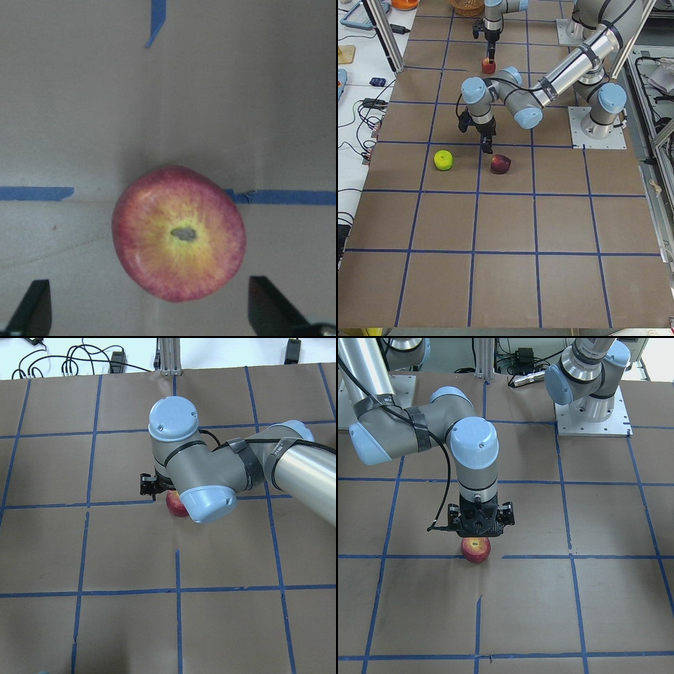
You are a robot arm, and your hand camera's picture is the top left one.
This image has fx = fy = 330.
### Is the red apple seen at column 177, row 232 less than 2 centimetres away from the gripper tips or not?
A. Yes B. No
B. No

